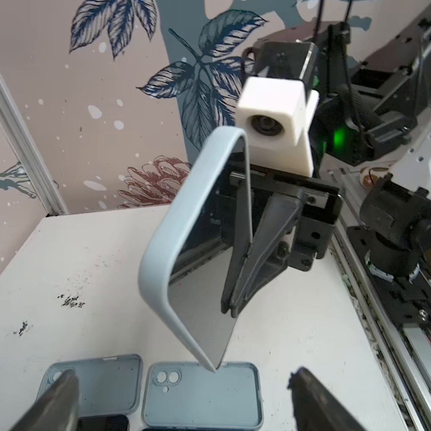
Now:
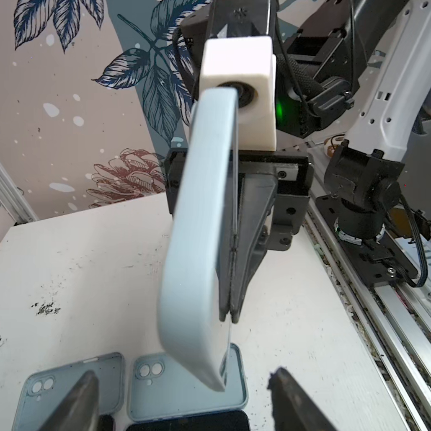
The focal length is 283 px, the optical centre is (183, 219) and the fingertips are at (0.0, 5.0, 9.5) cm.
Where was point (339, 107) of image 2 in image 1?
[395, 142]
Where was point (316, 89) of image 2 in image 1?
[374, 121]
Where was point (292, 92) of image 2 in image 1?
[350, 121]
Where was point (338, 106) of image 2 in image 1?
[394, 140]
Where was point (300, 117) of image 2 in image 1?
[354, 146]
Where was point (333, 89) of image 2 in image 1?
[391, 123]
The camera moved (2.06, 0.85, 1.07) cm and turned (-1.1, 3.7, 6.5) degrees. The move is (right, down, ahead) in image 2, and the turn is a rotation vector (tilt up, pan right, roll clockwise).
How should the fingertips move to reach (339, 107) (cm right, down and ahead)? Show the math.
Same point in image 1: (395, 142)
Lens distortion: small, but non-square pixels can throw off triangulation
Depth by eye: about 25.5 cm
Right of the camera: about 14.1 cm
Down from the camera: about -9.4 cm
From the fingertips = (right, down, depth) - fingertips = (14.1, -9.4, 25.5) - (0.0, 5.0, 9.5) = (14.1, -14.4, 16.0) cm
If I closed now, would that point be between the fingertips? no
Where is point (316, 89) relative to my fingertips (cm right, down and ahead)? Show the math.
Same point in image 1: (374, 121)
Lens distortion: small, but non-square pixels can throw off triangulation
Depth by eye: about 24.7 cm
Right of the camera: about 11.6 cm
Down from the camera: about -10.6 cm
From the fingertips = (right, down, depth) - fingertips = (11.6, -10.6, 24.7) - (0.0, 5.0, 9.5) = (11.6, -15.6, 15.2) cm
If I closed now, would that point be between the fingertips? no
